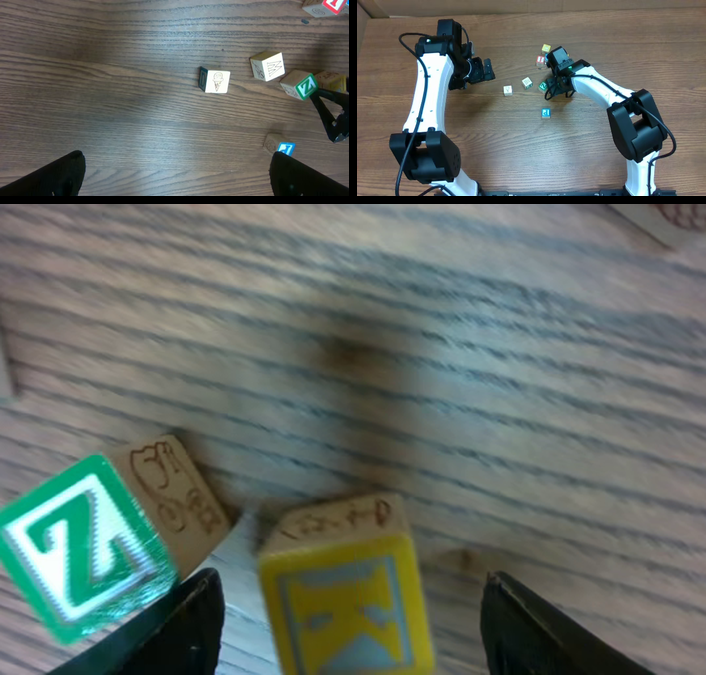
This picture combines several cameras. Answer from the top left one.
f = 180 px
How far to the left or right of where the gripper is pointing is the ice-cream drawing near (216, 81)? Use a full sentence. -> The off-center distance of the ice-cream drawing near (216, 81) from the gripper centerline is 5.3 centimeters right.
From the fingertips, how far forward (along the gripper axis) is the ice-cream drawing near (216, 81)? Use a full sentence. -> Along where the gripper points, the separation between its tips and the ice-cream drawing near (216, 81) is 14.0 centimeters.
